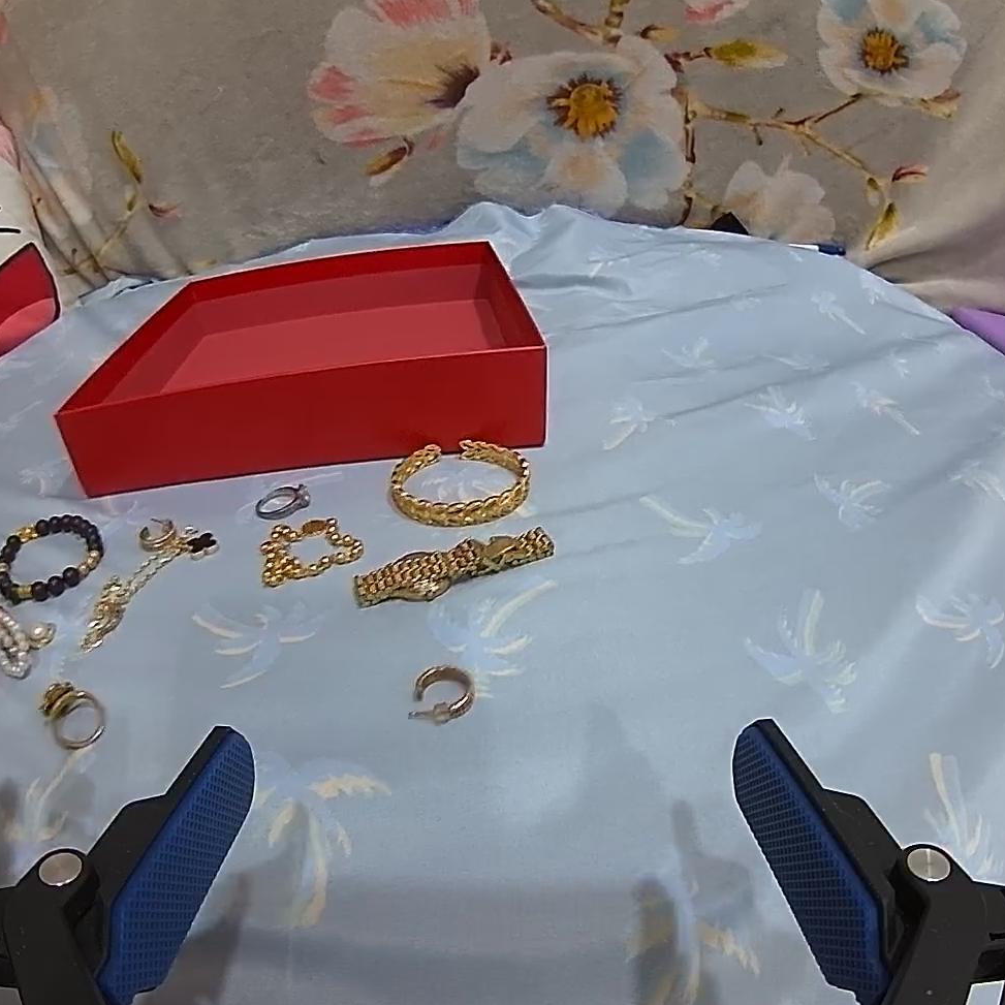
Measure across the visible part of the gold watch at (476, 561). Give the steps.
True size ≈ 7.4 cm
Opposite edges: (355, 595), (552, 541)
Size in the image = √((552 - 355)² + (595 - 541)²) = 204 px
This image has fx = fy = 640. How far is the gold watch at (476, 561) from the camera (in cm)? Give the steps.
Distance = focal length · true size / size in the image = 640 · 7.4 / 204 = 23.2 cm
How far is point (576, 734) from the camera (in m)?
0.17
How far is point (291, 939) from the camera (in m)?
0.13
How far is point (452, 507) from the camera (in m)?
0.25
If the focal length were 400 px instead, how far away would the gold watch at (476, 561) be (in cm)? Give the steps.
Distance = focal length · true size / size in the image = 400 · 7.4 / 204 = 14.5 cm
